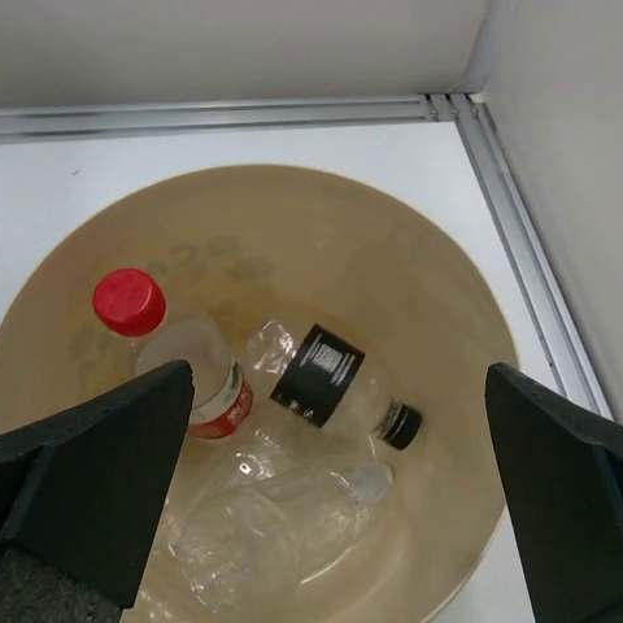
To slide the red-labelled bottle @ column 130, row 304 toward the centre of the photo, which side of it should I push, left or right?
=> left
Starting at the middle of the photo, does the path to the red-labelled bottle @ column 130, row 304 head towards or away from the right border?
=> away from
